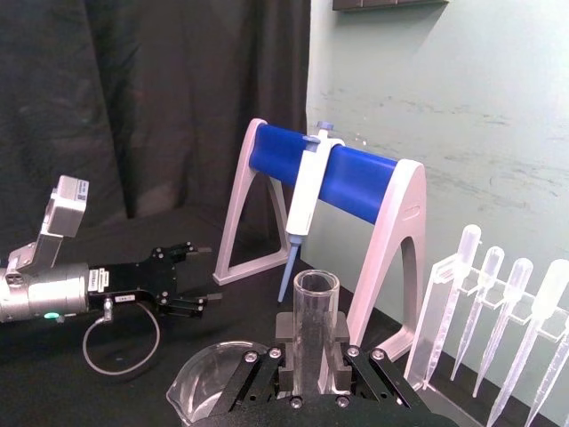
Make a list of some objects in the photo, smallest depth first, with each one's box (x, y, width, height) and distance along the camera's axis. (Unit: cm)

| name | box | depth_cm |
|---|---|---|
| plastic transfer pipette | [486, 260, 83, 167] | 26.7 |
| plastic transfer pipette | [473, 258, 60, 140] | 28.7 |
| plastic transfer pipette | [451, 246, 53, 135] | 30.2 |
| plastic transfer pipette | [423, 224, 58, 164] | 32.4 |
| white blue micropipette | [277, 122, 68, 180] | 40.6 |

